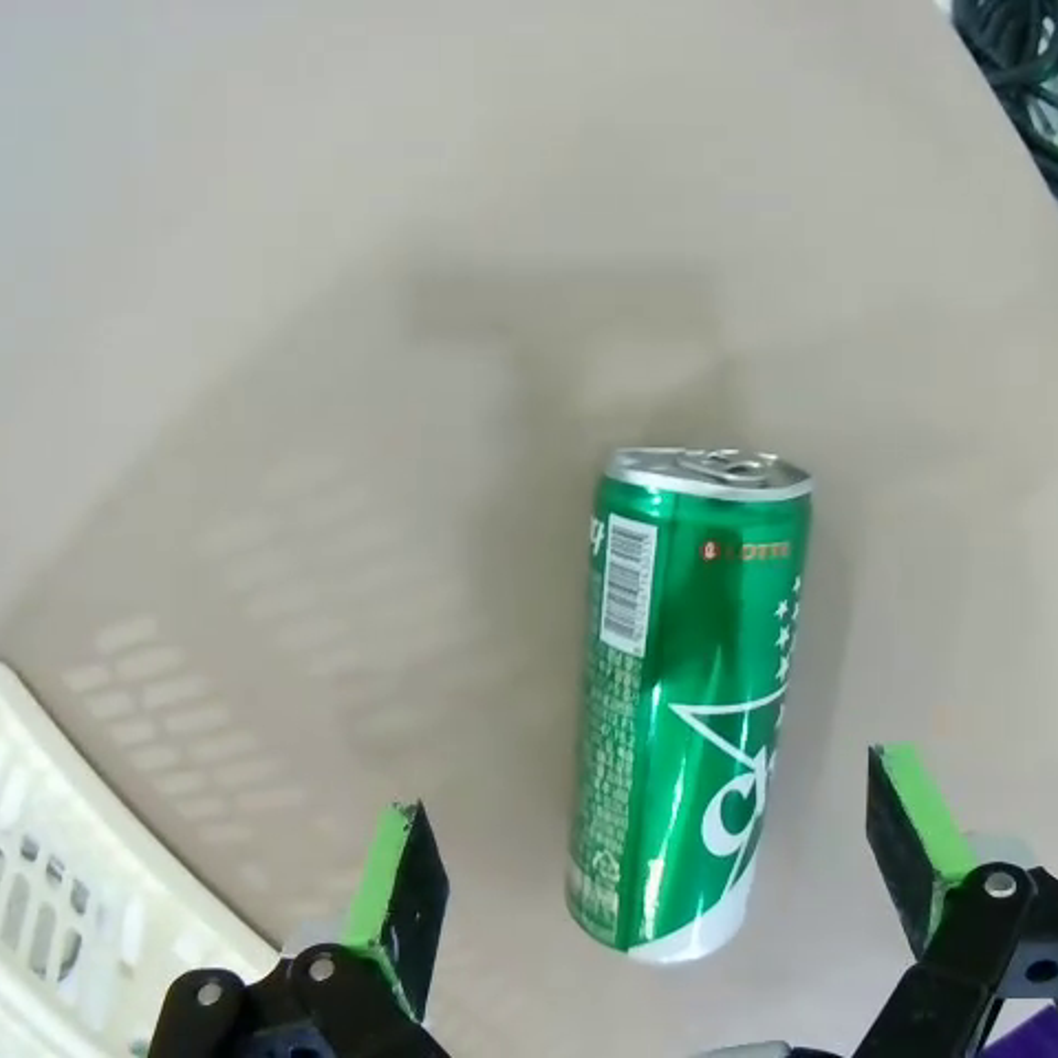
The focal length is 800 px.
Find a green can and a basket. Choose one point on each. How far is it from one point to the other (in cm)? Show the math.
Green can: pixel (699, 534), depth ~ 16.7 cm
Basket: pixel (58, 920), depth ~ 17.0 cm
Difference across the image ~ 20.9 cm
Depth difference = 17.0 - 16.7 = 0.3 cm
Straight-line distance = sqrt(difference across the image**2 + depth difference**2) = sqrt(20.9**2 + 0.3**2) = 20.9 cm
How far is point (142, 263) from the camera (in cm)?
18.4
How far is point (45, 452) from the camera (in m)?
0.195
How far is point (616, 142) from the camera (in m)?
0.187
